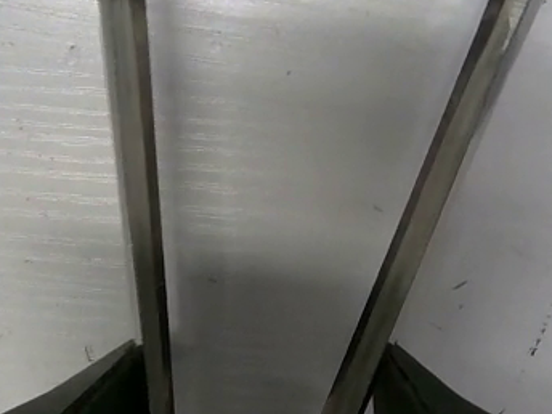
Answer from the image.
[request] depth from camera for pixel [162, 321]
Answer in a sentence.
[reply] In this image, the depth of pixel [162, 321] is roughly 14.3 cm.
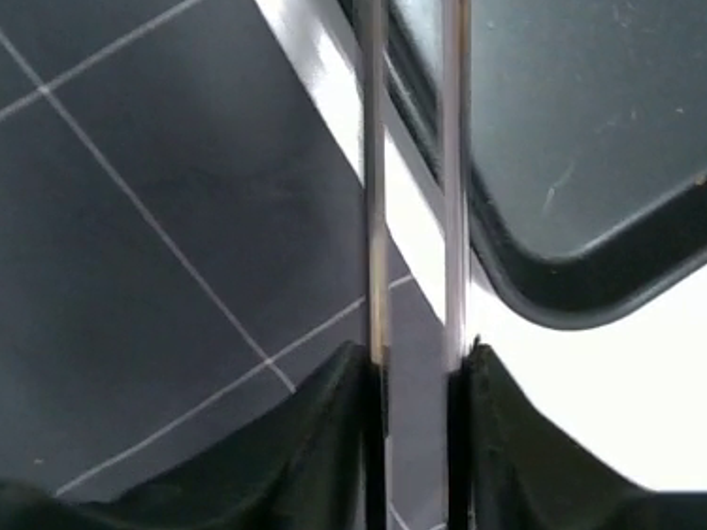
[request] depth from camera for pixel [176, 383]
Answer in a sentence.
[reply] In this image, the depth of pixel [176, 383] is roughly 23.0 cm.
